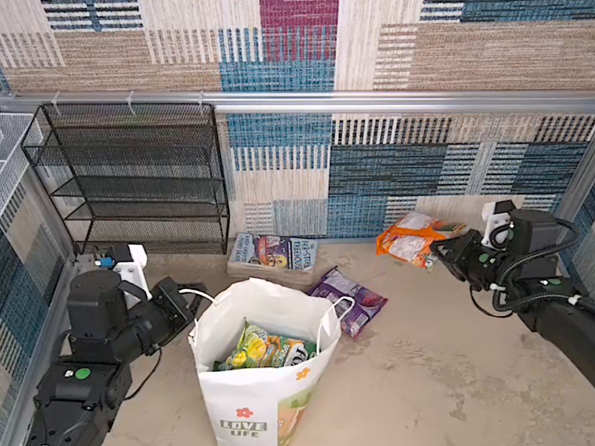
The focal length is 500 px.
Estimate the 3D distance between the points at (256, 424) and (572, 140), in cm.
89.5
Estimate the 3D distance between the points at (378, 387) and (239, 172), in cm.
55.8
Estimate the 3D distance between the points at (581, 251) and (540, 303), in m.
0.649
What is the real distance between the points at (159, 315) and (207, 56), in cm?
52.7
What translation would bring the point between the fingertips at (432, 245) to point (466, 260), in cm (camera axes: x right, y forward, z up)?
3.0, -9.4, -3.2
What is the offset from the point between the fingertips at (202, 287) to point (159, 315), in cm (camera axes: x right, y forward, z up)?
-3.9, -10.1, -3.8
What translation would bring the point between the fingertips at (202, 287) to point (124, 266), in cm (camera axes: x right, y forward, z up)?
-9.3, -7.7, 2.8
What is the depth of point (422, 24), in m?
0.885
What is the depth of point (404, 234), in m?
0.965
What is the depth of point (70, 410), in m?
0.516
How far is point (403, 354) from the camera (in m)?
1.043
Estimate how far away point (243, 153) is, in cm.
109.4
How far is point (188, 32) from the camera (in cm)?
88.2
